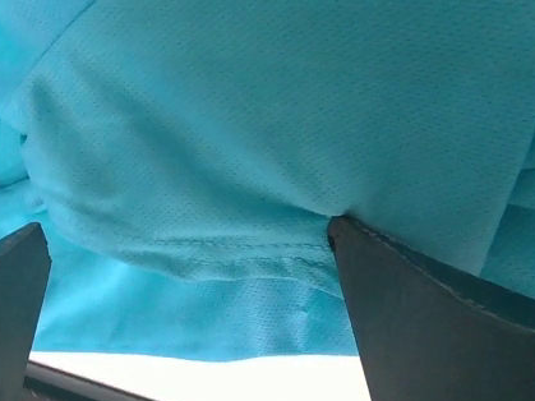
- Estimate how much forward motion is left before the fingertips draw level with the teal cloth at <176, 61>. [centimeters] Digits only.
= 3.6
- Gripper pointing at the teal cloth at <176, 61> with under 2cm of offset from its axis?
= No.
